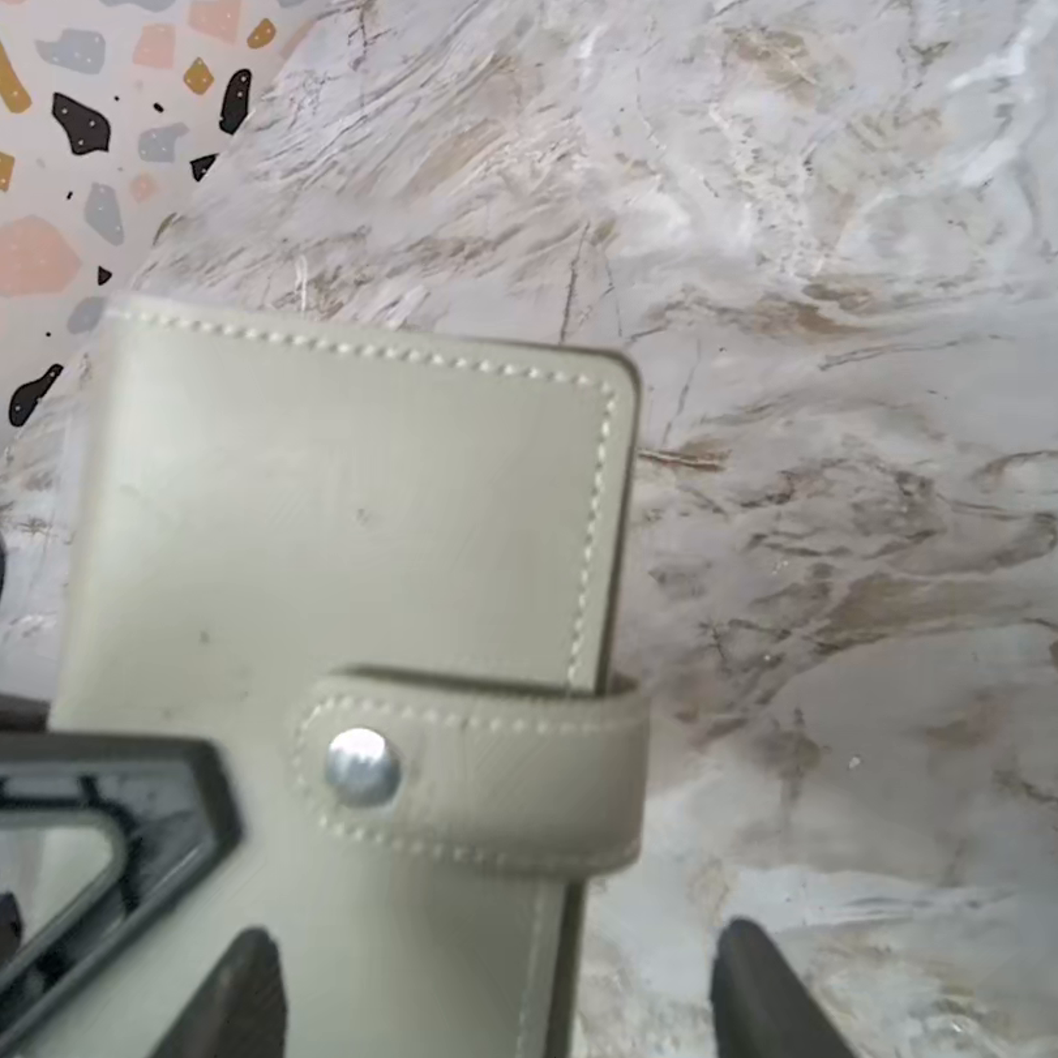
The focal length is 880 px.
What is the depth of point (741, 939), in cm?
8.8
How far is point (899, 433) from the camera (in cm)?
27.5
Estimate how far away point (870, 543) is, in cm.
26.4
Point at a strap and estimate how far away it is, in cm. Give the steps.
Location: (485, 779)
Opposite edges: (290, 767), (645, 784)
Span in pixels = sqrt((645 - 290)^2 + (784 - 767)^2) = 355 px
True span ≈ 4.7 cm
Depth = focal length * true span / span in pixels = 880 * 4.7 / 355 = 11.7 cm
